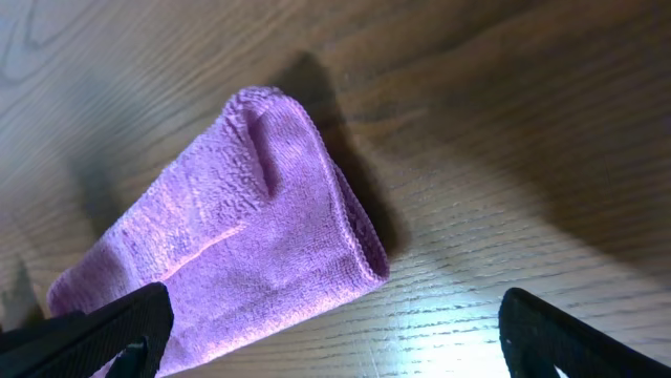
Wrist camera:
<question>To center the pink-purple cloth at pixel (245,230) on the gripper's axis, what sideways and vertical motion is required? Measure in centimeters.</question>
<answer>4.8 cm left, then 2.7 cm down</answer>
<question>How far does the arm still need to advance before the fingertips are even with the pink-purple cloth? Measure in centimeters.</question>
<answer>8.7 cm</answer>
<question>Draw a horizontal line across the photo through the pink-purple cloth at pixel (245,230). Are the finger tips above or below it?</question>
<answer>below</answer>
